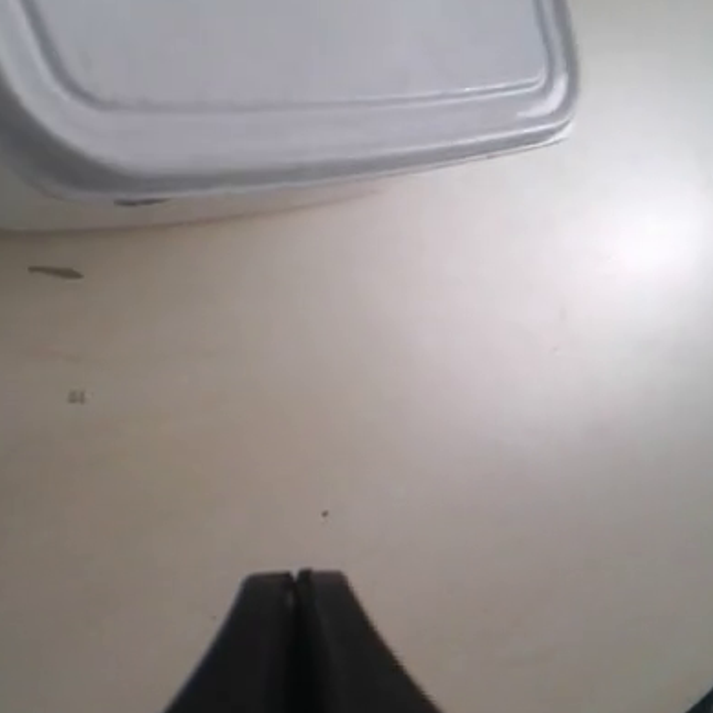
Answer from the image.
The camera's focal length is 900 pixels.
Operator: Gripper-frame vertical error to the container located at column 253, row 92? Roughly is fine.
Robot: 7 cm up.
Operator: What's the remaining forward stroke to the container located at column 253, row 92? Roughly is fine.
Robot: About 10 cm.
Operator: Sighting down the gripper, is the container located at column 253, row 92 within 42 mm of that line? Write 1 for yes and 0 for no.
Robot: 0
